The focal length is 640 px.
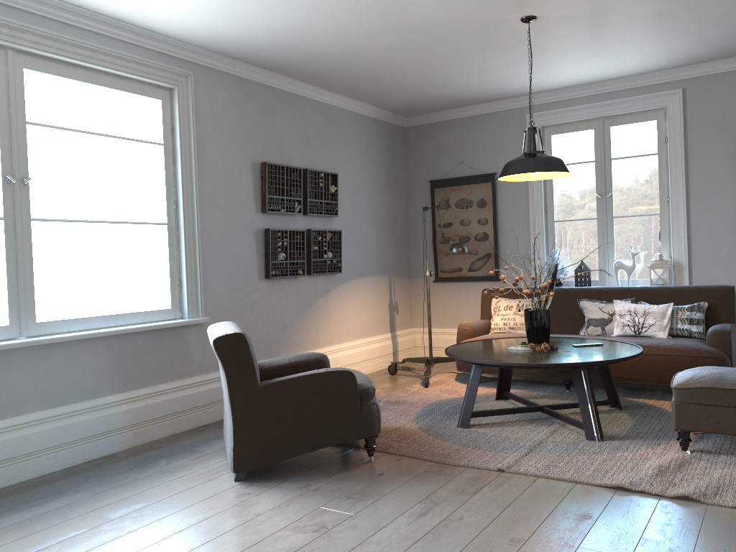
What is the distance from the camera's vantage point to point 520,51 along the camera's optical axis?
5022mm

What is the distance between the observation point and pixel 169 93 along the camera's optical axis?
4560mm

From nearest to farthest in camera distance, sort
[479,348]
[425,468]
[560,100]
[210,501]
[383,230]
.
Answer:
[210,501] → [425,468] → [479,348] → [560,100] → [383,230]

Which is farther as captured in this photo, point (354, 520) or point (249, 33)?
point (249, 33)

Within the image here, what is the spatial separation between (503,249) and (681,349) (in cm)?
237

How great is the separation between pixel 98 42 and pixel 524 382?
4243mm

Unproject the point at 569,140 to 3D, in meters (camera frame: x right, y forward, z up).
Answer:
(2.00, 6.32, 1.30)

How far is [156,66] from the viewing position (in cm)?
436

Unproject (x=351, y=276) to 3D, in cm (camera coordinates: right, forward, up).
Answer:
(-16, 632, -4)

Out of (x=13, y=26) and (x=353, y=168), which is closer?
(x=13, y=26)

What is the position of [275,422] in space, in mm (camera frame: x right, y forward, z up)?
(-489, 3376, -800)

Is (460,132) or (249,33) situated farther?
(460,132)

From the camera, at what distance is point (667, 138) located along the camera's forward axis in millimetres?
5843

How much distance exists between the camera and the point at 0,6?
11.6 ft

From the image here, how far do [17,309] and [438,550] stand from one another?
266cm

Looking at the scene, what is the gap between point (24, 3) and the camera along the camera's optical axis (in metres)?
3.61

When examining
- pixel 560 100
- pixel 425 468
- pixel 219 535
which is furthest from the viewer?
pixel 560 100

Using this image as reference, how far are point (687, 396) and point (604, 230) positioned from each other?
300cm

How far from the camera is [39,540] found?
2.72m

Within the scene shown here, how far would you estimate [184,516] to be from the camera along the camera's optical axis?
292 centimetres

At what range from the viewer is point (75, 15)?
3.87m

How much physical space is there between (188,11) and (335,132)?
2339 mm

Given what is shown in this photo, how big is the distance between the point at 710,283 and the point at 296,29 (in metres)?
4.15
